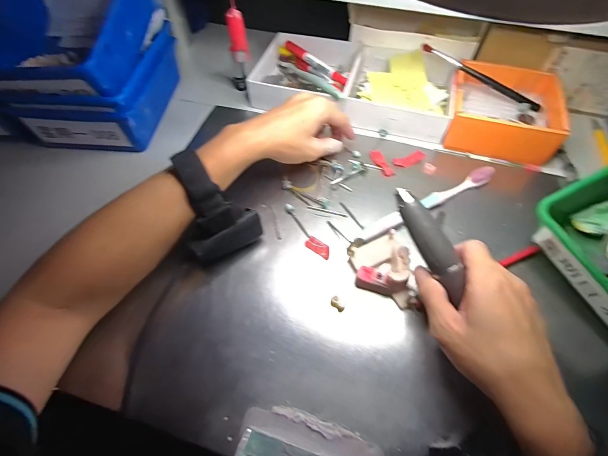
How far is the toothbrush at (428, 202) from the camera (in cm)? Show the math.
Opposite edges: (354, 240), (494, 169)
Physical span parallel to the image plane ≈ 16.8 cm
Span in pixels = √((494 - 354)² + (240 - 169)²) = 157 px
Focal length ≈ 320 px
Distance from the camera = focal length · physical span / span in pixels = 320 · 16.8 / 157 = 34.2 cm
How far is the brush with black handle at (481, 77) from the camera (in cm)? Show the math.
Opposite edges: (422, 45), (540, 110)
Physical span parallel to the image plane ≈ 16.9 cm
Span in pixels = √((540 - 422)² + (110 - 45)²) = 135 px
Distance from the camera = focal length · physical span / span in pixels = 320 · 16.9 / 135 = 40.1 cm
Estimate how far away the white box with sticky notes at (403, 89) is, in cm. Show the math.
Opposite edges: (341, 100), (449, 100)
Physical span parallel to the image plane ≈ 14.6 cm
Span in pixels = 449 - 341 = 108 px
Distance from the camera = focal length · physical span / span in pixels = 320 · 14.6 / 108 = 43.3 cm
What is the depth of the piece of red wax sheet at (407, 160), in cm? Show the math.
Opposite edges: (393, 165), (425, 154)
Physical span parallel to the image plane ≈ 4.0 cm
Span in pixels = √((425 - 393)² + (165 - 154)²) = 34 px
Distance from the camera = focal length · physical span / span in pixels = 320 · 4.0 / 34 = 37.6 cm
